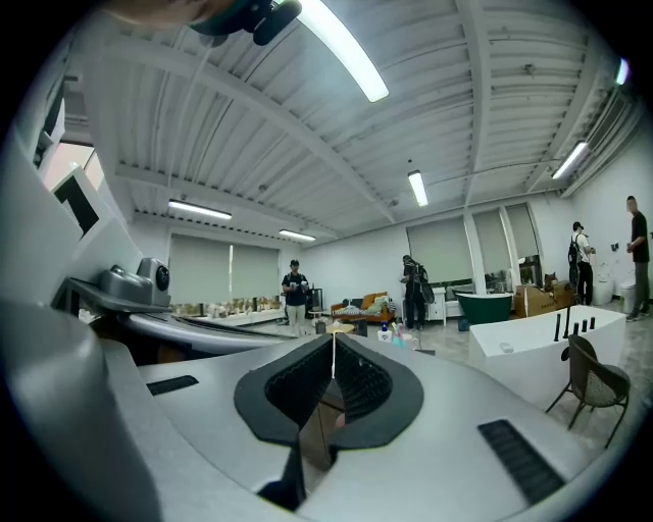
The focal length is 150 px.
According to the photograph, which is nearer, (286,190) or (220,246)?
(286,190)

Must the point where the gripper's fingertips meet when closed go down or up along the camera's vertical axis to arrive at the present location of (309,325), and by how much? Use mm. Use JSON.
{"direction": "down", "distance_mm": 1723}

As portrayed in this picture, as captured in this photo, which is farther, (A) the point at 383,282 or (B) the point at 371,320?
(A) the point at 383,282

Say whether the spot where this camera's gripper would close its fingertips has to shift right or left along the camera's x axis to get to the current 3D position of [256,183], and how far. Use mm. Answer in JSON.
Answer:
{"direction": "left", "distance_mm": 1282}

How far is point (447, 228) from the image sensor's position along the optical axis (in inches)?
135.03

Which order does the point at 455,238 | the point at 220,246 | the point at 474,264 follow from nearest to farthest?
the point at 474,264
the point at 455,238
the point at 220,246

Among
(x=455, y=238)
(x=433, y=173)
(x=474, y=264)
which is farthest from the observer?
(x=455, y=238)

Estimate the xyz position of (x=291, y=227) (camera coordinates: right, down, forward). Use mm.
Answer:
(-1210, -947, 4391)

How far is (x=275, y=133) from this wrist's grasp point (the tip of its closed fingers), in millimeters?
2126

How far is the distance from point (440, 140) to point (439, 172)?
0.803 metres

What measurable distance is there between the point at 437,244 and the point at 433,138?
2.789 meters

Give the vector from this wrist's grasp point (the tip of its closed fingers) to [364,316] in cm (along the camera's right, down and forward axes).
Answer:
(83.4, 139.8, 365.0)

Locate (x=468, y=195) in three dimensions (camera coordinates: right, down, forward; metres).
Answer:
(2.899, -1.379, 2.489)

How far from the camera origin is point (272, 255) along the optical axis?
5.289m

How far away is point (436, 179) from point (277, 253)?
5161mm

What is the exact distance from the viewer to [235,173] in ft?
6.505

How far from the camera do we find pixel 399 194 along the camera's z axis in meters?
2.925

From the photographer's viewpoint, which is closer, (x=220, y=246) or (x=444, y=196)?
(x=444, y=196)

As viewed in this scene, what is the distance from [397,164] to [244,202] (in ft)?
9.339

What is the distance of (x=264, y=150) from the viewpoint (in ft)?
5.436

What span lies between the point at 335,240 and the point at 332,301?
6.889ft

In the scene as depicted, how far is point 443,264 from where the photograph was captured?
3.436m

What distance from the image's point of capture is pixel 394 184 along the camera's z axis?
258.5 centimetres

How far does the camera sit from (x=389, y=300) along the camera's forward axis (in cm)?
389.9

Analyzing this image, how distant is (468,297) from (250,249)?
236.33 inches

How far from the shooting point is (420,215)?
3.582m

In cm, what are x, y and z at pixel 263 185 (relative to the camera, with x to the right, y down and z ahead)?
(-118.8, -129.9, 238.0)
